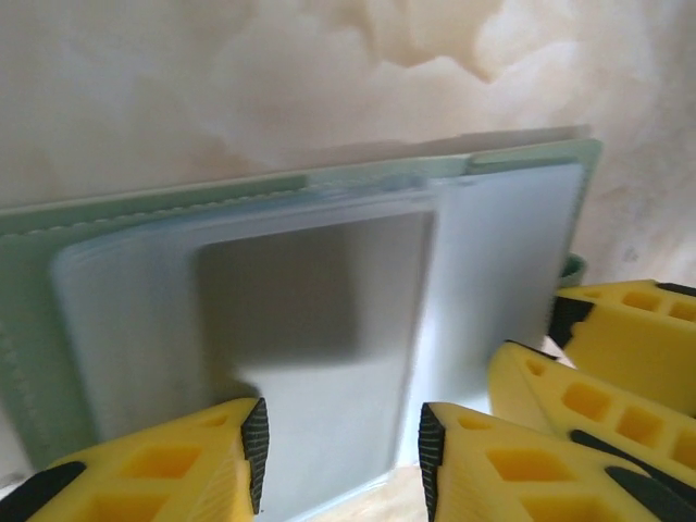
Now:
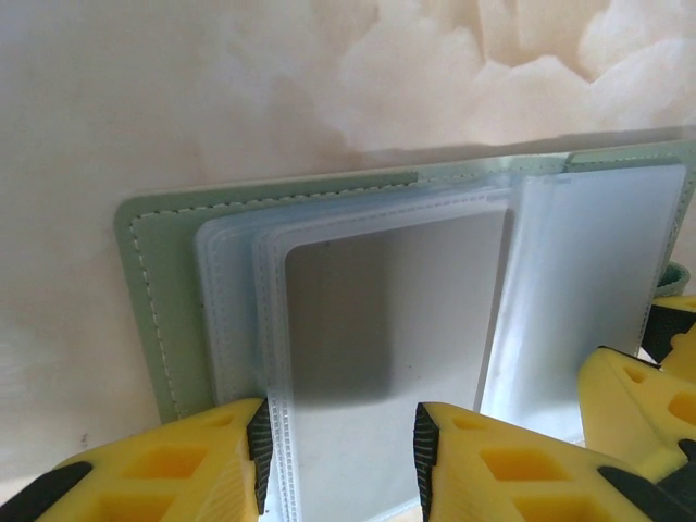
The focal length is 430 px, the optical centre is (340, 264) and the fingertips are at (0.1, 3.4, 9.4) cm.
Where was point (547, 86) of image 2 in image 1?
[445, 87]
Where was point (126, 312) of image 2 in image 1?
out of view
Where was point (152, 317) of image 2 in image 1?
[7, 354]
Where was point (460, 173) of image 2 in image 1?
[357, 176]
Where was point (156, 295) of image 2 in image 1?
[9, 330]
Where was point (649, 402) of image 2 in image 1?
[546, 394]
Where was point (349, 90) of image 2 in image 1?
[225, 92]
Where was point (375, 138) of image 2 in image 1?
[261, 142]
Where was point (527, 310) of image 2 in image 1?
[441, 306]
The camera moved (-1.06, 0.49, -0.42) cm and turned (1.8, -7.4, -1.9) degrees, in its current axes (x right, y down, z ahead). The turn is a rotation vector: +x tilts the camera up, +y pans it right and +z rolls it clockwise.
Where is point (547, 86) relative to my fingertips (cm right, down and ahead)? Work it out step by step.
Same point in image 1: (445, 87)
Lens distortion: small
With the camera's turn undone = (445, 87) rotated by (-1.8, 7.4, 1.9) degrees = (510, 100)
Disparity in x = 510 − 547 = -37 px
Pixels from centre = 510 − 340 = 170 px
Depth = (focal length × move right − pixels from centre × move ahead) / disparity = (430 × (-1.06) − 170 × (-0.42)) / (-37) = (-455.8 − (-71.4)) / (-37) = -384.4 / (-37) = 10.4 cm
Right of the camera = (x − centre x) × depth / focal length = (547 − 340) × 10.4 / 430 = 5.0 cm
Down from the camera = (y − centre y) × depth / focal length = (86 − 264) × 10.4 / 430 = -4.3 cm
From the fingertips = (right, down, depth) − fingertips = (5.0, -4.3, 10.4) − (0.1, 3.4, 9.4) = (4.9, -7.7, 1.0) cm
Between the fingers? no
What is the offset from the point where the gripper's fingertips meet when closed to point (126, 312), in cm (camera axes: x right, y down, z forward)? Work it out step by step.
Same point in image 1: out of view, so can't triangulate
Depth by eye ≈ 7.9 cm
Right of the camera = (x − centre x) × depth / focal length = (126 − 340) × 7.9 / 430 = -3.9 cm
Down from the camera = (y − centre y) × depth / focal length = (312 − 264) × 7.9 / 430 = 0.9 cm
From the fingertips = (right, down, depth) − fingertips = (-3.9, 0.9, 7.9) − (0.1, 3.4, 9.4) = (-4.0, -2.5, -1.5) cm
Between the fingers? no
